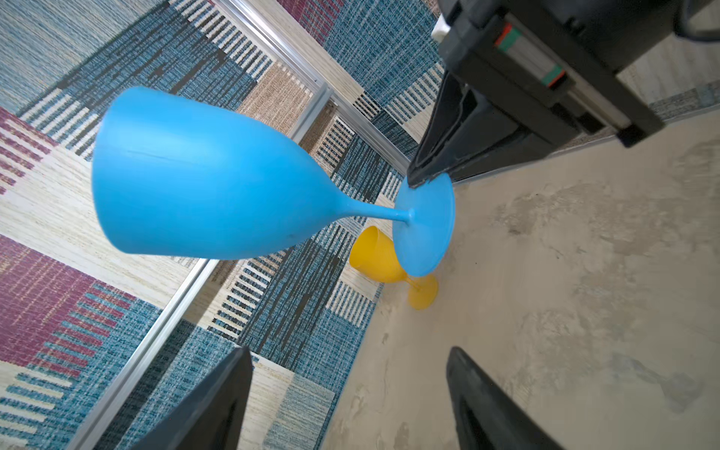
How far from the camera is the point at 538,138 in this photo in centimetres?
11.1

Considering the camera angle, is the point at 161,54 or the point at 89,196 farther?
the point at 161,54

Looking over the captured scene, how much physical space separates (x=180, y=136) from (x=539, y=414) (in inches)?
16.15

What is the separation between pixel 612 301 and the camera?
0.28 m

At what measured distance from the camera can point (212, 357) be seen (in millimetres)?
485

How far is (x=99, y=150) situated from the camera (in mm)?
99

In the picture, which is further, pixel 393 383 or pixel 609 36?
pixel 393 383

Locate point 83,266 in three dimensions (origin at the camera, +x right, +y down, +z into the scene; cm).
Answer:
(-42.4, 7.5, 40.7)

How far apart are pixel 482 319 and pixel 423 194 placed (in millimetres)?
320

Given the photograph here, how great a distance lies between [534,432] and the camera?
2.38 inches

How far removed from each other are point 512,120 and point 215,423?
0.469ft

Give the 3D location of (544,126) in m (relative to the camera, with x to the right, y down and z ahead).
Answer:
(0.084, -0.036, 0.106)

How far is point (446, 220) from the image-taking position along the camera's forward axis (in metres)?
0.14

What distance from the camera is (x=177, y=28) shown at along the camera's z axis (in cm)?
51.3

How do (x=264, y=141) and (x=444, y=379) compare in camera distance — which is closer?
(x=264, y=141)

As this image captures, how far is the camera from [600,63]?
0.09 metres

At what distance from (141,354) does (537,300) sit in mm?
591

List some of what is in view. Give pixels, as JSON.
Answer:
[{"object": "yellow glass", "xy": [380, 257]}, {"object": "blue wine glass", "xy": [203, 175]}]
